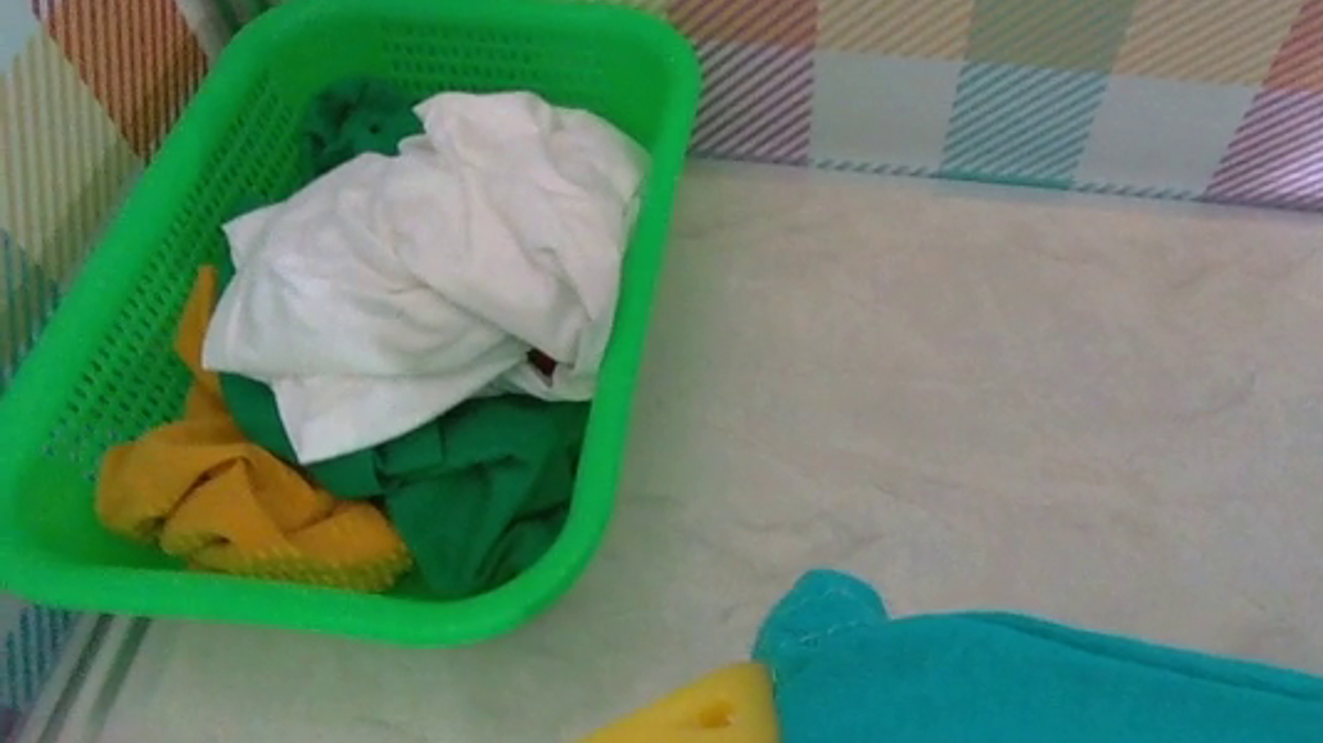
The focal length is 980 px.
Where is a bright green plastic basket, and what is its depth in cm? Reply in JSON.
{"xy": [102, 377], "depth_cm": 43.4}
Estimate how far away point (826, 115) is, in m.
0.618
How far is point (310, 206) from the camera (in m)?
0.443
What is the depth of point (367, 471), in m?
0.427
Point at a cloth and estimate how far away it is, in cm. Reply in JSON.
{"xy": [414, 283], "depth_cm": 41.9}
